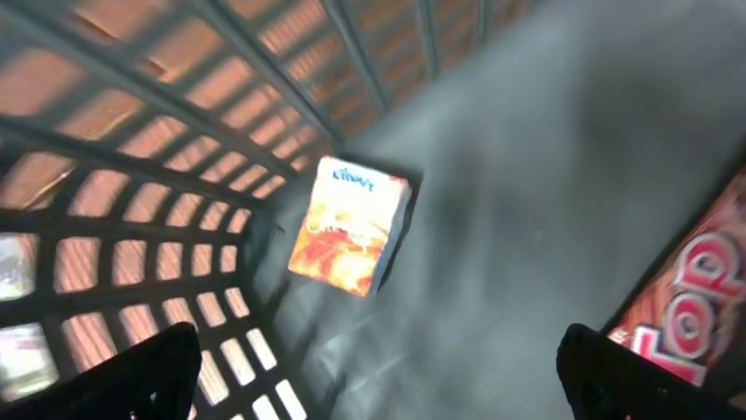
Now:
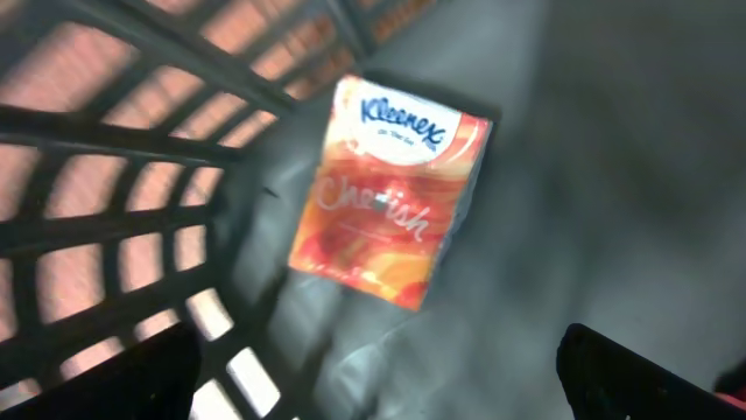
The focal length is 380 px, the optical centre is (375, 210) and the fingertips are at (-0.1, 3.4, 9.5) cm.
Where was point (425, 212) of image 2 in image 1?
[370, 233]
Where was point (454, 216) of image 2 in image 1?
[387, 235]
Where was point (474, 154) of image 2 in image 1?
[399, 198]
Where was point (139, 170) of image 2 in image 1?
[207, 205]
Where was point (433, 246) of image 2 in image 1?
[375, 254]
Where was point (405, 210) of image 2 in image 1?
[358, 232]
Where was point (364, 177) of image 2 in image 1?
[334, 213]
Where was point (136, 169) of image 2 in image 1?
[206, 204]
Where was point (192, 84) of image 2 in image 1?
[242, 160]
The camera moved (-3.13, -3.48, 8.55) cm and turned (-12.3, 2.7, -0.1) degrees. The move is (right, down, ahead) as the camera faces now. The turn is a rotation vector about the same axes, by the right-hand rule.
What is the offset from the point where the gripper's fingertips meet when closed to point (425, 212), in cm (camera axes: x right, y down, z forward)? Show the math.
Match in image 1: (370, 233)
Lens distortion: small
Corrected for the turn = (370, 233) rotated by (12.3, -2.7, 0.1) degrees = (352, 151)
Disparity in x = 352 - 425 = -73 px
Pixels from centre = 352 - 375 = -23 px
Depth = (focal length * move right - pixels from centre * move ahead) / disparity = (380 * (-3.13) - (-23) * 8.55) / (-73) = (-1189.4 - (-196.65)) / (-73) = -992.75 / (-73) = 13.6 cm
Right of the camera = (x - centre x) * depth / focal length = (425 - 375) * 13.6 / 380 = 1.8 cm
Down from the camera = (y - centre y) * depth / focal length = (212 - 210) * 13.6 / 380 = 0.1 cm
Offset = (right, down, depth) - fingertips = (1.8, 0.1, 13.6) - (-0.1, 3.4, 9.5) = (1.9, -3.3, 4.1) cm
Between the fingers? no
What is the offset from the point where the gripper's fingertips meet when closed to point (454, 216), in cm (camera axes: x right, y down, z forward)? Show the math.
Match in image 1: (387, 235)
Lens distortion: small
Corrected for the turn = (387, 235) rotated by (12.3, -2.7, 0.1) degrees = (369, 153)
Disparity in x = 369 - 454 = -85 px
Pixels from centre = 369 - 375 = -6 px
Depth = (focal length * move right - pixels from centre * move ahead) / disparity = (380 * (-3.13) - (-6) * 8.55) / (-85) = (-1189.4 - (-51.3)) / (-85) = -1138.1 / (-85) = 13.4 cm
Right of the camera = (x - centre x) * depth / focal length = (454 - 375) * 13.4 / 380 = 2.8 cm
Down from the camera = (y - centre y) * depth / focal length = (216 - 210) * 13.4 / 380 = 0.2 cm
Offset = (right, down, depth) - fingertips = (2.8, 0.2, 13.4) - (-0.1, 3.4, 9.5) = (2.9, -3.2, 3.9) cm
Between the fingers? no
